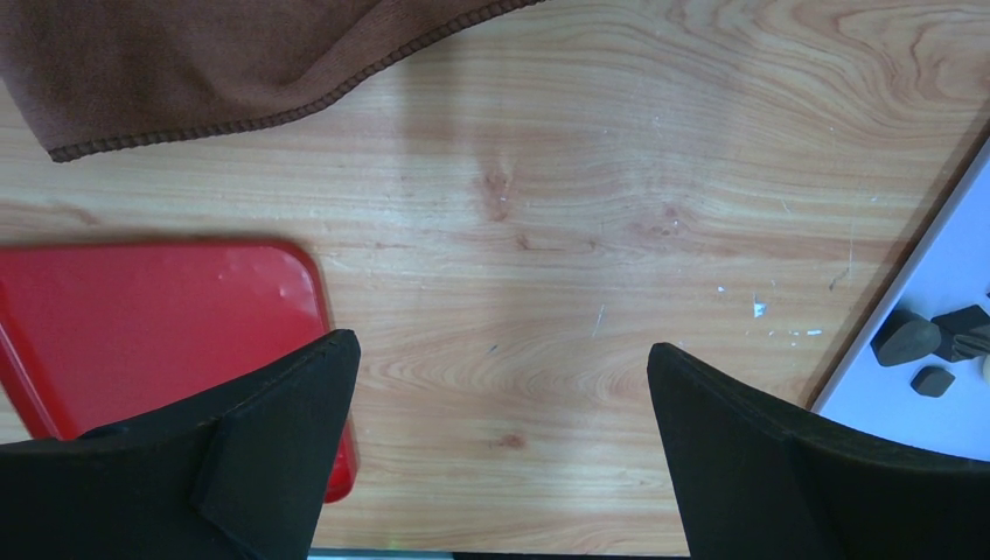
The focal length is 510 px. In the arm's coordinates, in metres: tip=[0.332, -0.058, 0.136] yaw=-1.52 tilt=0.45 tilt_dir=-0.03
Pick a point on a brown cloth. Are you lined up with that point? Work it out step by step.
Brown cloth: at (139, 72)
Spot straight below the gripper: (496, 223)
Error right in the image ≈ -0.153 m
Error up in the image ≈ 0.072 m
Image right, in the arm's axes = (cos(yaw), sin(yaw)) = (cos(-1.52), sin(-1.52)) = (0.051, -0.999)
Image up, in the arm's axes = (-sin(yaw), cos(yaw)) = (0.999, 0.051)
Move = error right × image right + error up × image up = -0.153 × (0.051, -0.999) + 0.072 × (0.999, 0.051) = (0.064, 0.157) m
Target = tip + move = (0.332, -0.058) + (0.064, 0.157) = (0.396, 0.099) m
Length of the move = √(0.064² + 0.157²) = 0.170 m
Lined up (within 0.02 m)? 0.170 ≥ 0.02, so no
